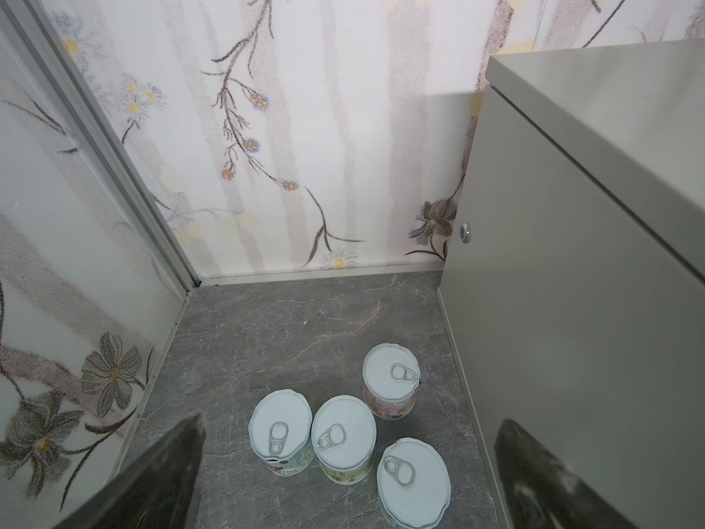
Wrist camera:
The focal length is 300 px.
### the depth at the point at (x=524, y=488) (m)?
0.079 m

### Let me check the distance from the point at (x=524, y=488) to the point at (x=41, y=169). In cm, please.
51.8 cm

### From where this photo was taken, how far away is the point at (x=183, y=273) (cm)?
58.1 cm

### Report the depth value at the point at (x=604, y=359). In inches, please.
7.0 in

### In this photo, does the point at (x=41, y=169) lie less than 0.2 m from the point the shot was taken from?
nope

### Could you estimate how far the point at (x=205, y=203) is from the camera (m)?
0.507 m

